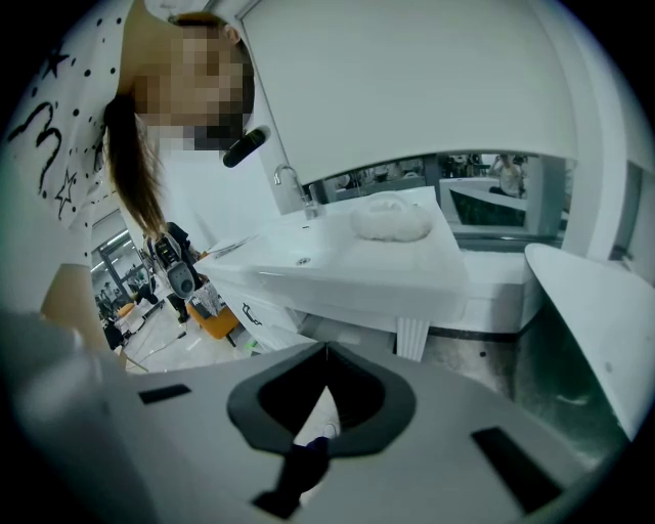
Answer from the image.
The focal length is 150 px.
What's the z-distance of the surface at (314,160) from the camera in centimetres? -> Roughly 76.0 centimeters from the viewpoint.
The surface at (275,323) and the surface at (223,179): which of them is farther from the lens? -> Farther: the surface at (223,179)
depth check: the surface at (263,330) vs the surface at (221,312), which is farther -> That's the surface at (221,312).
